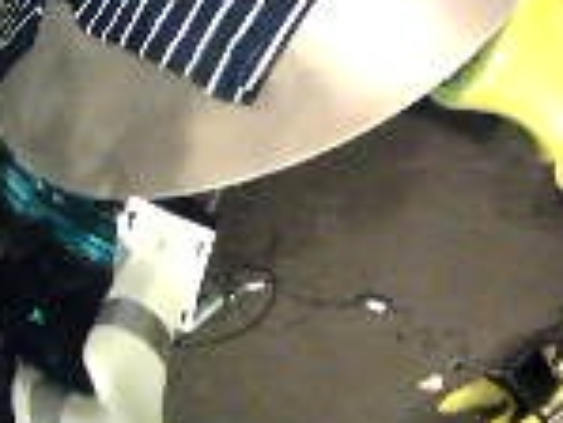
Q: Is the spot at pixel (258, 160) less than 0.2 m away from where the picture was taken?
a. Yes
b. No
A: b
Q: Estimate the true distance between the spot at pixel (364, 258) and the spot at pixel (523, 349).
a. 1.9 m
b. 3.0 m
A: a
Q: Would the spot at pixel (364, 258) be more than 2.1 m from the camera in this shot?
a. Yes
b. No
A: b
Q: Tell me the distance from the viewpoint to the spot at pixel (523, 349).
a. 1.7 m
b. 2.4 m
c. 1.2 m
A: a
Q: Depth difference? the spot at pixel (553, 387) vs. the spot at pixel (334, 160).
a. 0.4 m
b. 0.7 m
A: a
